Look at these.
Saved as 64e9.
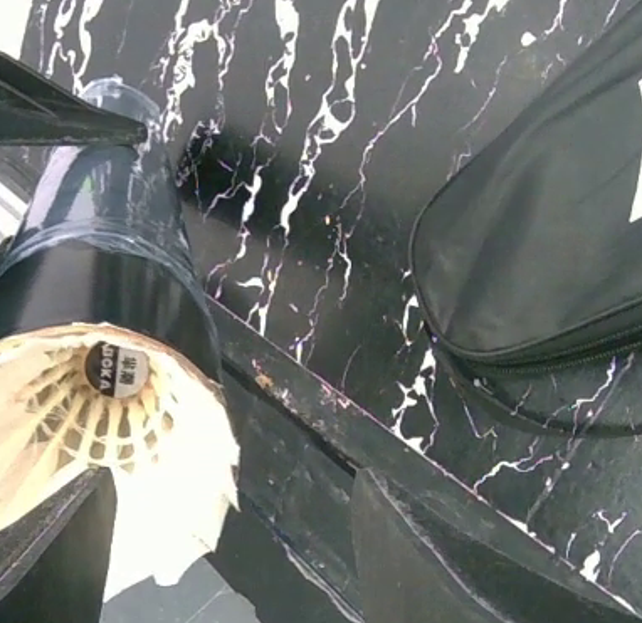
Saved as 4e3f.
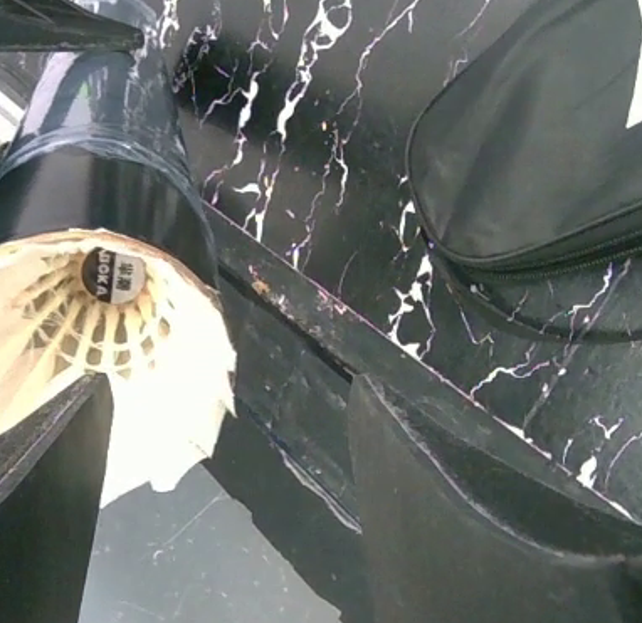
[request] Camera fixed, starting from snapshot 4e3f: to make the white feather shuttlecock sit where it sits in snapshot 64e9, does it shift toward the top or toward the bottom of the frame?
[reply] Toward the bottom
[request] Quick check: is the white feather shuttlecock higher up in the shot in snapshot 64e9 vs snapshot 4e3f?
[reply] No
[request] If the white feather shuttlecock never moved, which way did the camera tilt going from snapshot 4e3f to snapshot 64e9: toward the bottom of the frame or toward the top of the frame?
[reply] Toward the top of the frame
